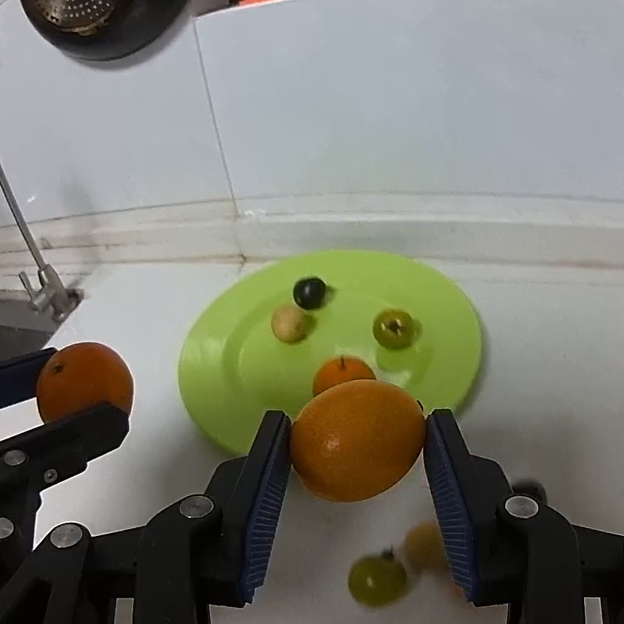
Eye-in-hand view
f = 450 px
would the paler orange be more than 8 cm across
Nope.
What's the depth to the paler orange? Reply in plain English.
The paler orange has a depth from the camera of 10.5 cm.
